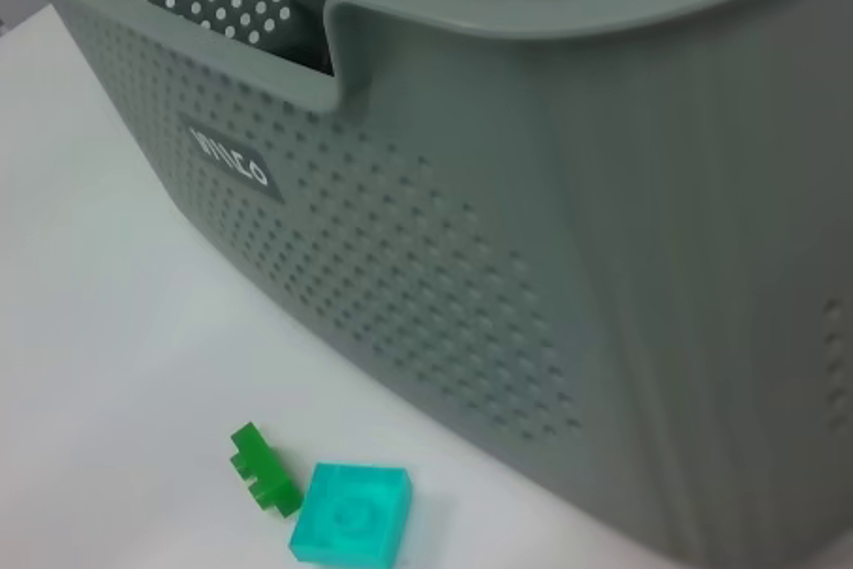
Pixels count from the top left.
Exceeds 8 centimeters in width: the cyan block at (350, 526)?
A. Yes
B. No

B

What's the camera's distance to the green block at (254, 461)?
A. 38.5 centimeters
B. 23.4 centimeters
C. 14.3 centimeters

A

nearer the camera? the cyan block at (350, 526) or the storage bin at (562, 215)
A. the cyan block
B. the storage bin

B

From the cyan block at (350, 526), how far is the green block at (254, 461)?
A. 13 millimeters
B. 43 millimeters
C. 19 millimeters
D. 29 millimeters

B

